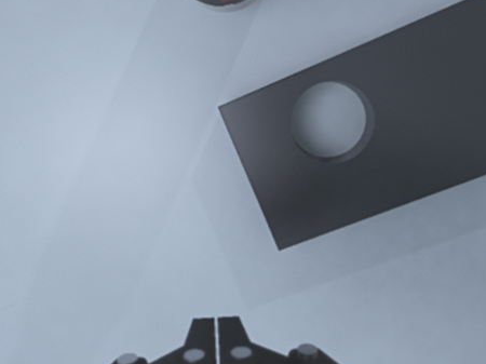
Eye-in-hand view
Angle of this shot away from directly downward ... 11°
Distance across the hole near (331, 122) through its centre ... 0.033 m
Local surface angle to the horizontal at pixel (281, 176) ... 0°
